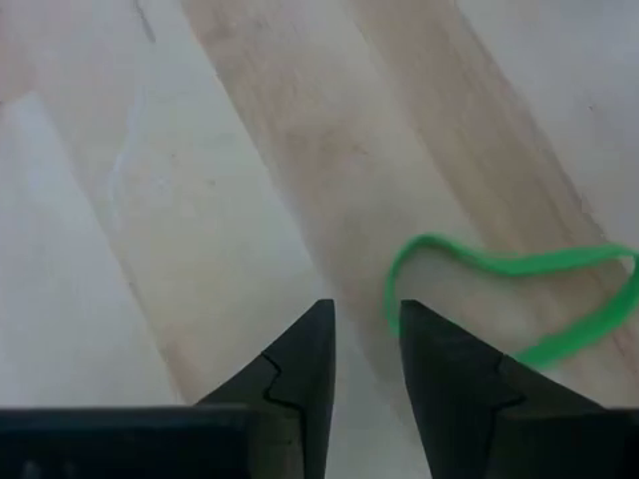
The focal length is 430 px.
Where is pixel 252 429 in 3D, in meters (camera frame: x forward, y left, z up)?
(0.034, 0.005, -0.015)

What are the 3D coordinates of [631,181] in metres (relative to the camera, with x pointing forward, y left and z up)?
(0.125, -0.093, 0.017)

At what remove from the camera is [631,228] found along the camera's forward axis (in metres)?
0.12

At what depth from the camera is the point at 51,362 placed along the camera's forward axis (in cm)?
10.9

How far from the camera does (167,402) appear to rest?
0.11 metres

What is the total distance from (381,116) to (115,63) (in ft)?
0.25

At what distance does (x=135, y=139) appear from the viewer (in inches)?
4.68

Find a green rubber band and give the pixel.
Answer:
[526,288]

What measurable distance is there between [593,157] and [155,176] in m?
0.13

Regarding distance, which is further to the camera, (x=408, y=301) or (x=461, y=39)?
(x=461, y=39)

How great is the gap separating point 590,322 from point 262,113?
0.11m

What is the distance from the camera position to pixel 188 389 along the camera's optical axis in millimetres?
109

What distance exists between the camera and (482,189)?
0.12 metres

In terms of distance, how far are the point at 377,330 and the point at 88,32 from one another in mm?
116

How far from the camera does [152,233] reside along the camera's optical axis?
11.5 centimetres

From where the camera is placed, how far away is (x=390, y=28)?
0.422ft
